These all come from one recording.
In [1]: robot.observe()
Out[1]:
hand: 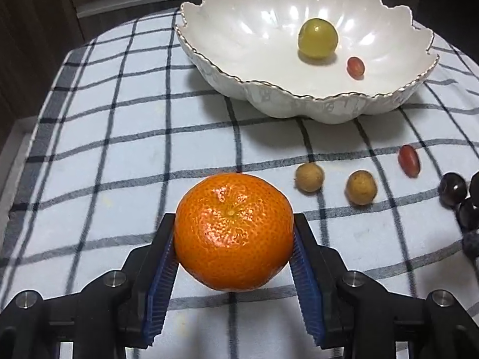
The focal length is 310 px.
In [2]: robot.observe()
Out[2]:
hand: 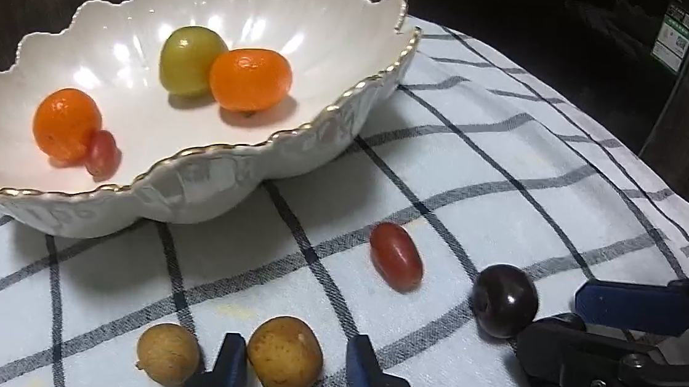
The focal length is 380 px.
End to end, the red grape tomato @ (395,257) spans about 31 millimeters.
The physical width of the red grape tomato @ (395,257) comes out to 18 millimeters.
